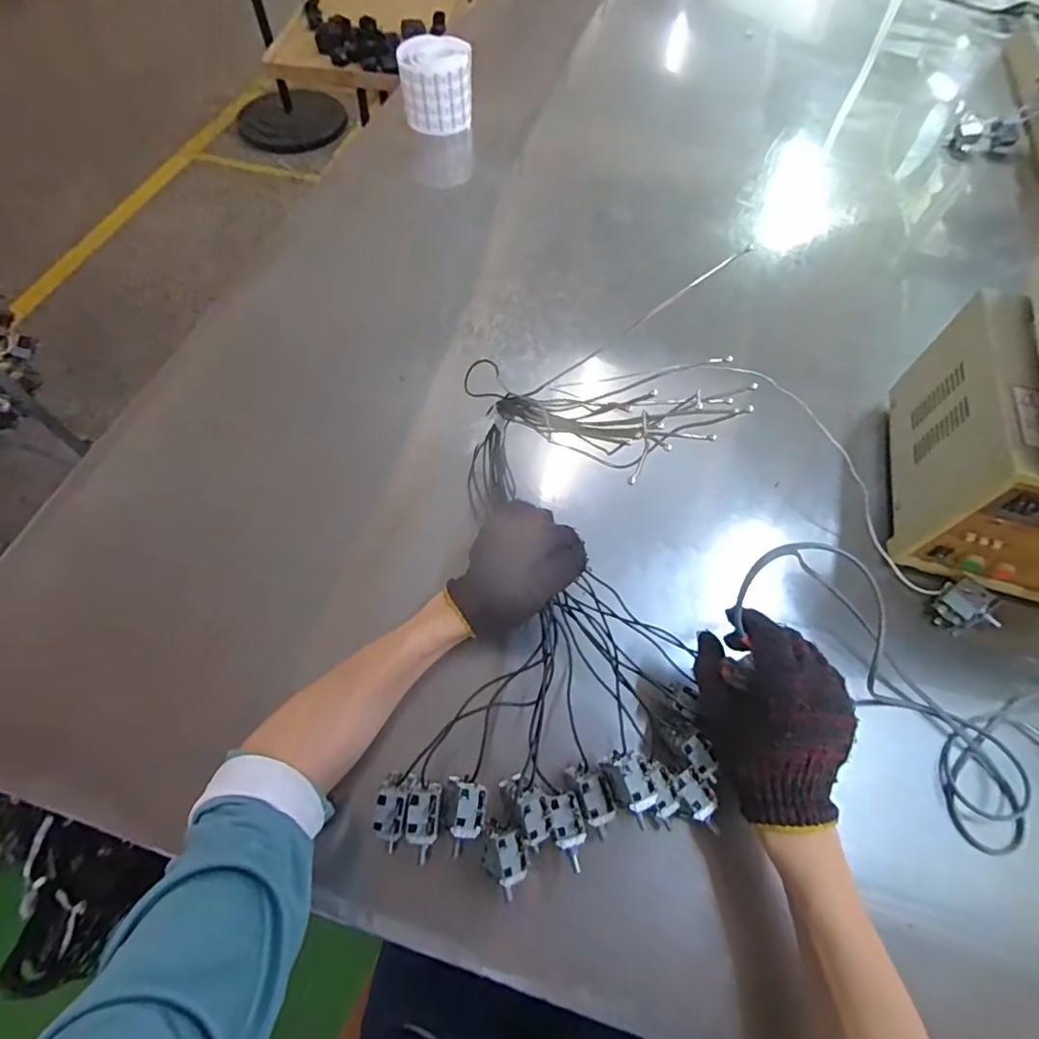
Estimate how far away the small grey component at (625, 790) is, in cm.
42.3
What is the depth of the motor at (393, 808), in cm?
43.4
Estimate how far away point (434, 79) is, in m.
0.91
